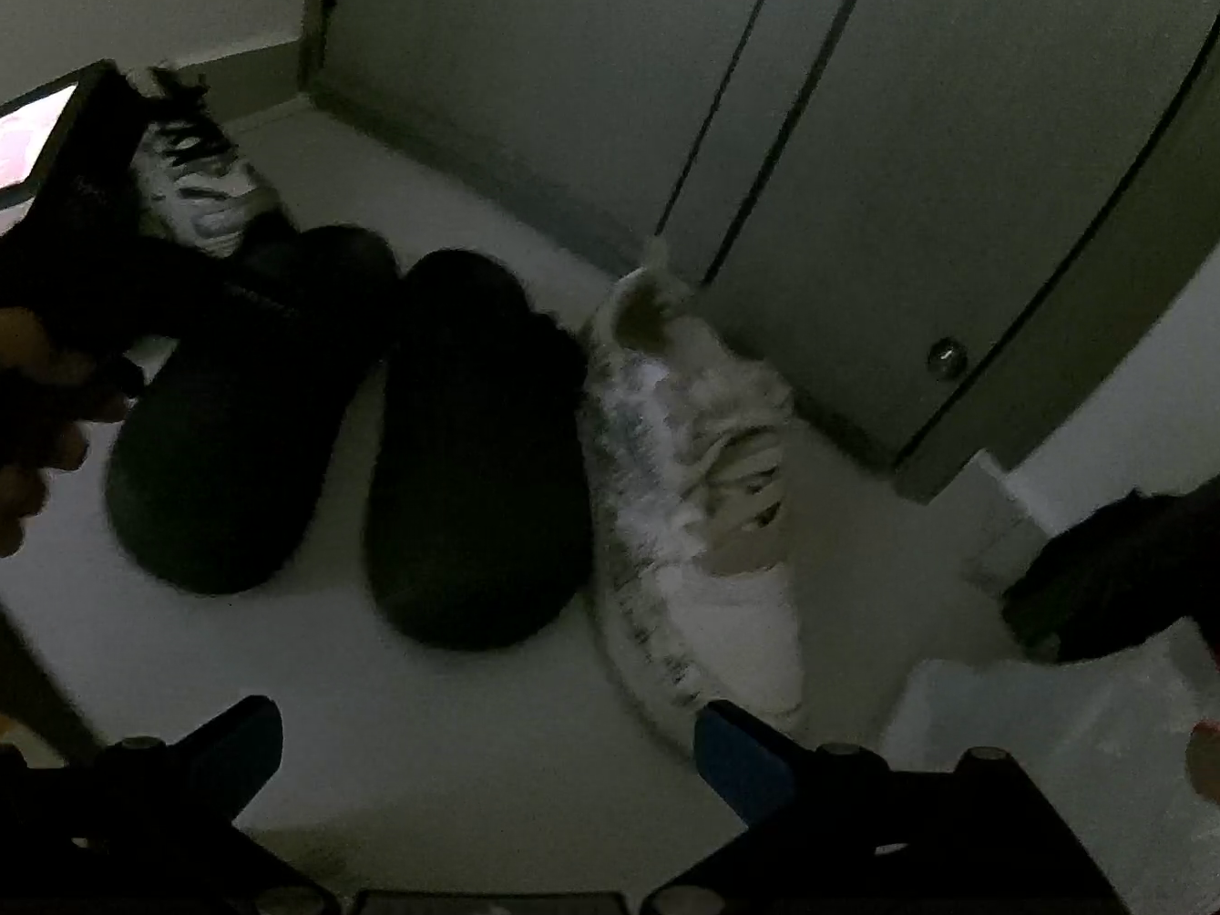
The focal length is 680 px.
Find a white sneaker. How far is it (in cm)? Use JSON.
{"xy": [681, 420], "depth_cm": 32.5}
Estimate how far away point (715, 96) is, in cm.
40.8
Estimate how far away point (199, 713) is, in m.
0.29
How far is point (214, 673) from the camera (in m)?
0.30
